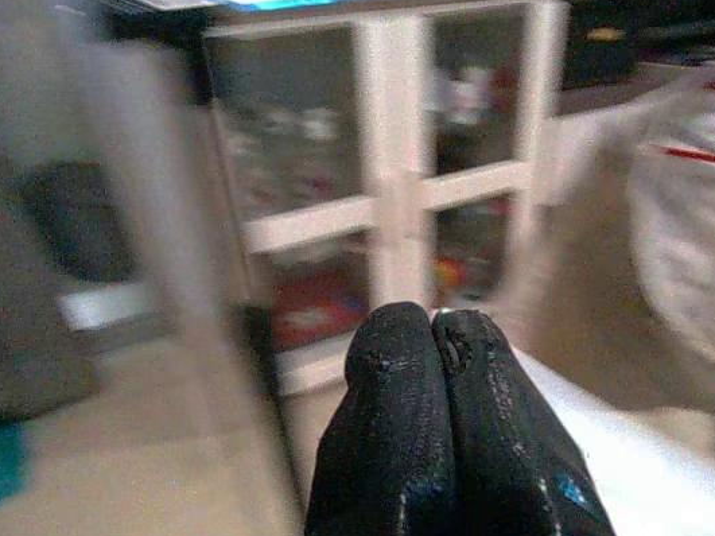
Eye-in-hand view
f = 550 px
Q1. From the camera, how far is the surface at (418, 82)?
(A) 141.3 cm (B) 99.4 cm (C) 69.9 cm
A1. B

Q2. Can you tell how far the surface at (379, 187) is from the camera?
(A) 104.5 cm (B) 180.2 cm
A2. A

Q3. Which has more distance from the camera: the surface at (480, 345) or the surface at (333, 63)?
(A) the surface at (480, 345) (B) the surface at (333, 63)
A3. B

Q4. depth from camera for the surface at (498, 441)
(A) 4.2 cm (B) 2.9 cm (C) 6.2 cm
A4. C

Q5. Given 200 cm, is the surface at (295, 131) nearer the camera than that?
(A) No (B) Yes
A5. B

